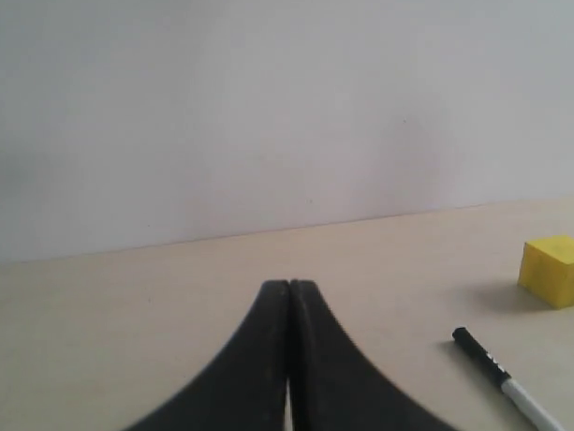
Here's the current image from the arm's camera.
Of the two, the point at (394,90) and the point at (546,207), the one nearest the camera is the point at (394,90).
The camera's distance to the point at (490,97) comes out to 73 cm.
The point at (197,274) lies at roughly 62 cm from the camera.
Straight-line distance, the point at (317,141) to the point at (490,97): 29 cm.
